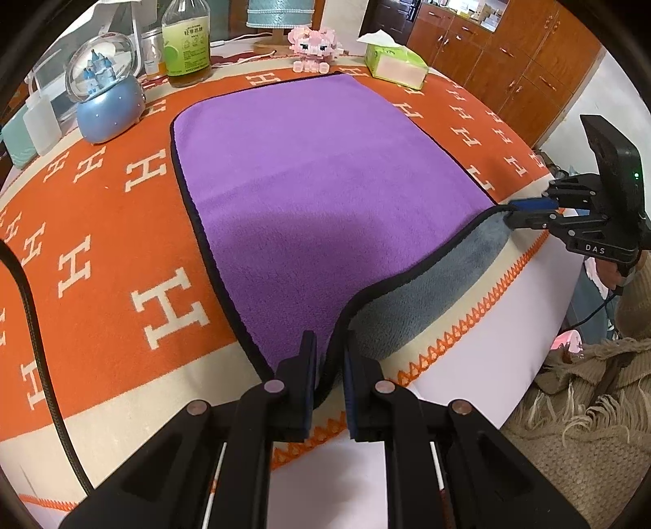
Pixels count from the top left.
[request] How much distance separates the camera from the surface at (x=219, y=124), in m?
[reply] 0.213 m
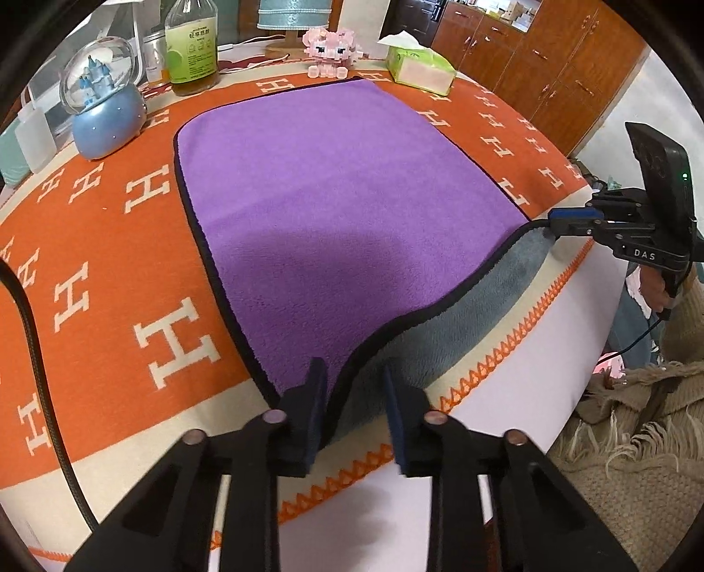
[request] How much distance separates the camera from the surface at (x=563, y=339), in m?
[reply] 0.191 m
